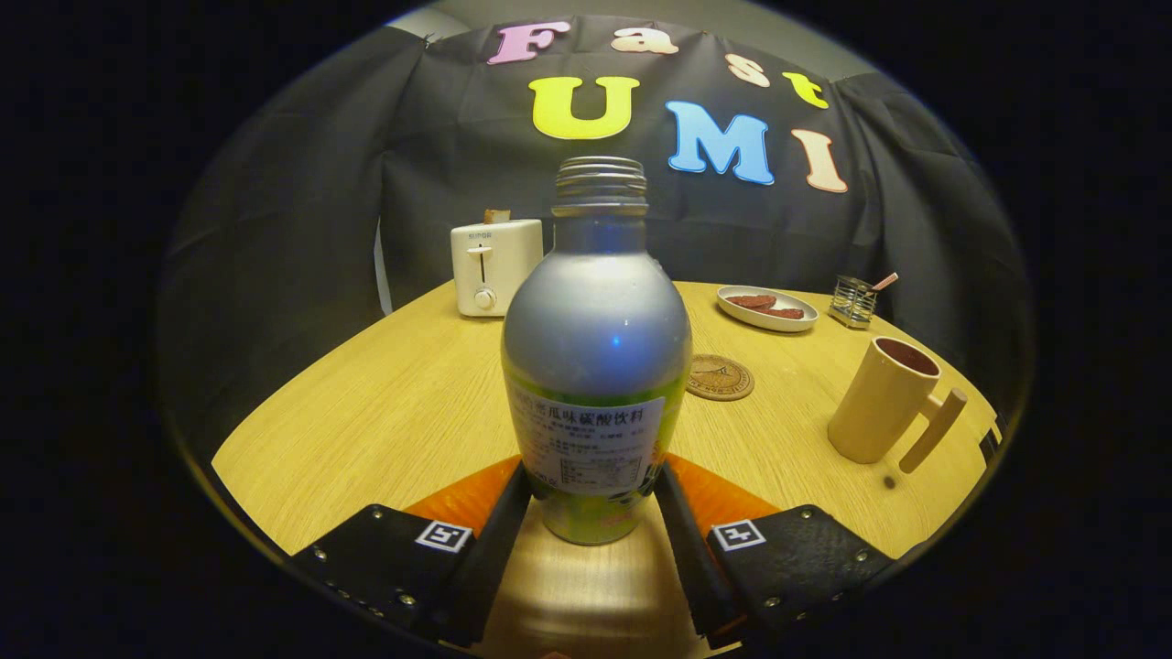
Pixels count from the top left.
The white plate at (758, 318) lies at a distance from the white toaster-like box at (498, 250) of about 0.399 m.
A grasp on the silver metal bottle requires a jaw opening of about 0.055 m.
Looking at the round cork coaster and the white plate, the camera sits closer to the round cork coaster.
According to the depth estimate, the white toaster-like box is 0.380 m from the camera.
